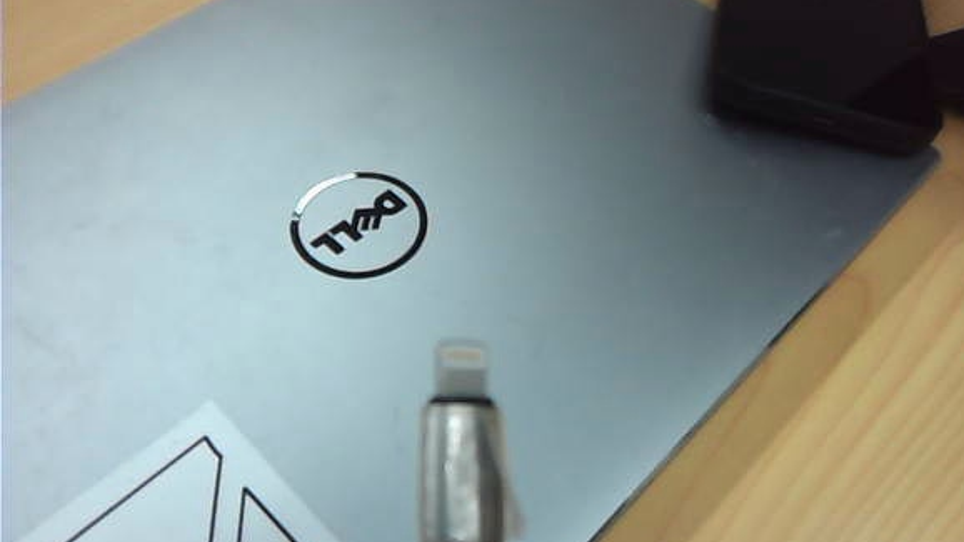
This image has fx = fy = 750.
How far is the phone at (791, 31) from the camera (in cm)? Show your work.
Real span: about 7.9 cm
Endpoints: (715, 25), (928, 42)
Span in the image = sqrt((928 - 715)^2 + (42 - 25)^2) = 214 px
Depth = focal length * real span / span in the image = 750 * 7.9 / 214 = 27.7 cm
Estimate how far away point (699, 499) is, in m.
0.211
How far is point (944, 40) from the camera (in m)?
0.284
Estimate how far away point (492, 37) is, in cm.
27.4
